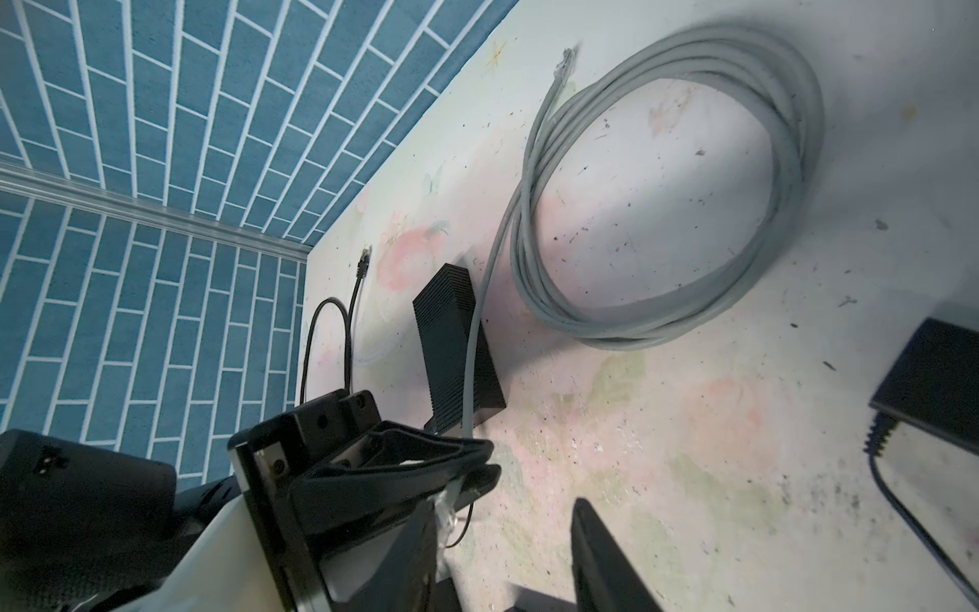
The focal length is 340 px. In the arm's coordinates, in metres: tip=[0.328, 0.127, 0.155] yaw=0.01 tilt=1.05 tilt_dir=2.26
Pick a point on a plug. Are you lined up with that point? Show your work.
Plug: pixel (445, 506)
Spot straight below the gripper: (685, 470)
Gap right in the picture ≈ -0.043 m
Gap up in the picture ≈ -0.006 m
Picture right, in the arm's axes = (cos(yaw), sin(yaw)) = (cos(0.01), sin(0.01)) = (1.000, 0.010)
Picture up, in the arm's axes = (-sin(yaw), cos(yaw)) = (-0.010, 1.000)
Move = gap right * picture right + gap up * picture up = -0.043 * (1.000, 0.010) + (-0.006) * (-0.010, 1.000) = (-0.043, -0.006) m
New position = tip + move = (0.328, 0.127) + (-0.043, -0.006) = (0.285, 0.121) m
Distance to move = sqrt((-0.043)^2 + (-0.006)^2) = 0.043 m
Lined up (within 0.02 m)? 0.043 >= 0.02, so no
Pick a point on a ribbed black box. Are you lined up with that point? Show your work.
Ribbed black box: pixel (455, 345)
Spot straight below the gripper: (685, 470)
Gap right in the picture ≈ -0.168 m
Gap up in the picture ≈ 0.087 m
Picture right, in the arm's axes = (cos(yaw), sin(yaw)) = (cos(0.01), sin(0.01)) = (1.000, 0.010)
Picture up, in the arm's axes = (-sin(yaw), cos(yaw)) = (-0.010, 1.000)
Move = gap right * picture right + gap up * picture up = -0.168 * (1.000, 0.010) + 0.087 * (-0.010, 1.000) = (-0.169, 0.085) m
New position = tip + move = (0.328, 0.127) + (-0.169, 0.085) = (0.159, 0.212) m
Distance to move = sqrt((-0.169)^2 + 0.085^2) = 0.189 m
Lined up (within 0.02 m)? 0.189 >= 0.02, so no
